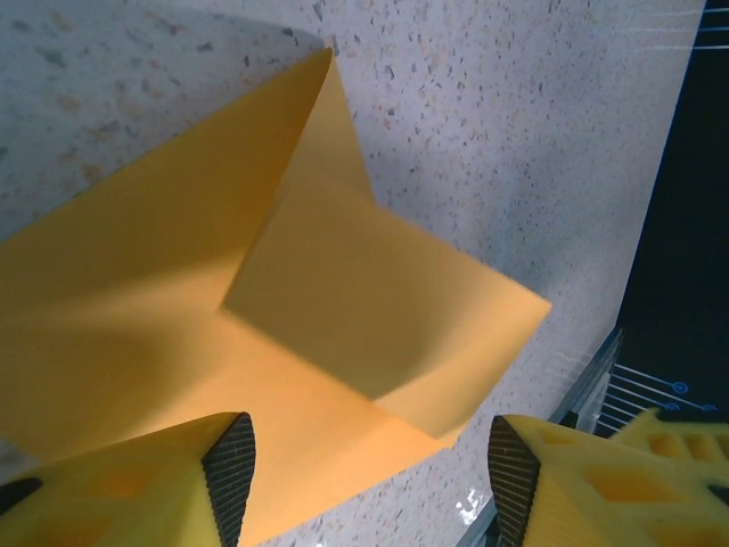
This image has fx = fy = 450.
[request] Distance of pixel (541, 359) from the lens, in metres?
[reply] 0.34 metres
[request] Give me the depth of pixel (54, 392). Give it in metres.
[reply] 0.08 metres
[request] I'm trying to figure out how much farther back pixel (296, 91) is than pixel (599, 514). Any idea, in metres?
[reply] 0.04 metres
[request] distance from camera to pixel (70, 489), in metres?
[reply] 0.06 metres
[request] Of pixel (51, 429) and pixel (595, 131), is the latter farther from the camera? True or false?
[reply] true
